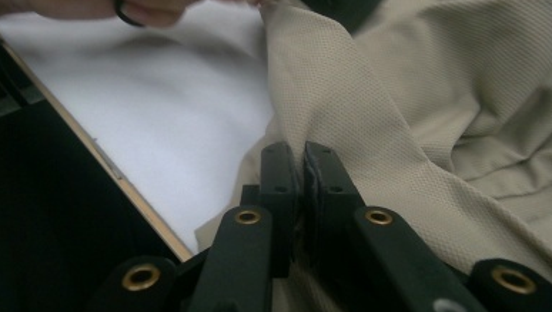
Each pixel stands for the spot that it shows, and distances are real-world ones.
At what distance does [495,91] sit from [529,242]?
0.264 feet

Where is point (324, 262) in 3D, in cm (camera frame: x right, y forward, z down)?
(1.3, 8.0, 2.8)

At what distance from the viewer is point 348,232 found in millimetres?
71

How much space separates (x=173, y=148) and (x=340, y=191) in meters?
0.106

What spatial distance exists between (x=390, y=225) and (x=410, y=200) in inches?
1.73

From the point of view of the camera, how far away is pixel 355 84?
0.126m

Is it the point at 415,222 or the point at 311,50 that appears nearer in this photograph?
the point at 415,222

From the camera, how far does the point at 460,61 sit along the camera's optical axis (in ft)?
0.514

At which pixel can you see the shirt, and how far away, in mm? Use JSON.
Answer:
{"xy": [397, 117], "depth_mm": 121}

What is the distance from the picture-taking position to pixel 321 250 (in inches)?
3.14

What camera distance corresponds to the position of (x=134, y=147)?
15.9cm

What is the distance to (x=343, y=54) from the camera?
13.5 centimetres

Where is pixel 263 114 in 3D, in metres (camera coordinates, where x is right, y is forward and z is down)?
(-0.007, 0.175, -0.023)

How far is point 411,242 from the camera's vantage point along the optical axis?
0.061 meters

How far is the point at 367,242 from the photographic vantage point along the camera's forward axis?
0.204ft

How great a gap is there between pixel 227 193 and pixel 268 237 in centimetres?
8.0

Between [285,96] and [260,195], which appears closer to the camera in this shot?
[260,195]

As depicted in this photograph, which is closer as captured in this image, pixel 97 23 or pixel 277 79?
pixel 277 79
